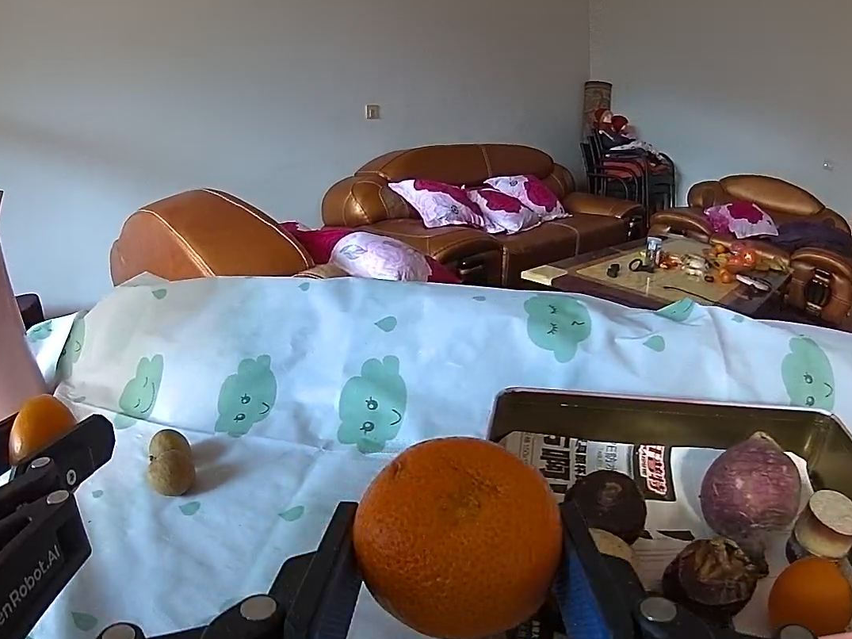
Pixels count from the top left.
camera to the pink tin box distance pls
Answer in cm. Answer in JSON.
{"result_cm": 25.8}
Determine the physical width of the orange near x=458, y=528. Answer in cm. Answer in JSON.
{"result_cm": 4.4}
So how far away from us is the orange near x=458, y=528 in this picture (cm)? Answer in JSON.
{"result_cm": 9.1}
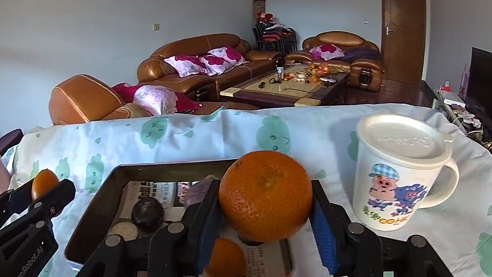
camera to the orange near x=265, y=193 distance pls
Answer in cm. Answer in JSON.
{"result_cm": 9.1}
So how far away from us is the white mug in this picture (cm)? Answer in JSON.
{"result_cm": 17.5}
